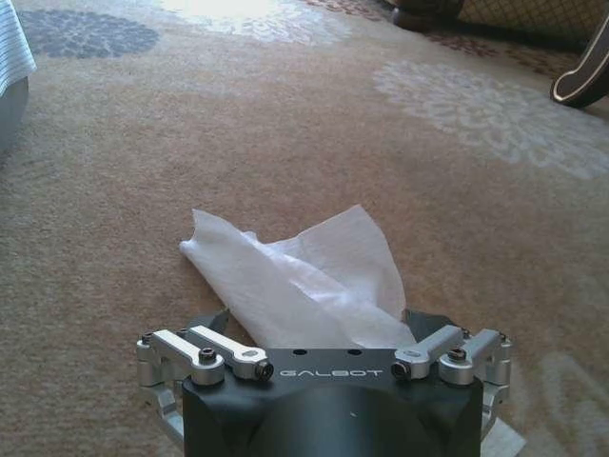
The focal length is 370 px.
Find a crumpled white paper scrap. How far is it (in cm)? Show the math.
Position in the image: (303, 276)
Edge pixels: (206, 281), (400, 275)
Size in the image = sqrt((400 - 206)**2 + (281 - 275)**2) = 194 px
True size ~ 13.6 cm
Depth = focal length * true size / size in the image = 370 * 13.6 / 194 = 25.9 cm
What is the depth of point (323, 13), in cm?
101.5
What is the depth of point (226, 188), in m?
0.33
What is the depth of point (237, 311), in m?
0.23
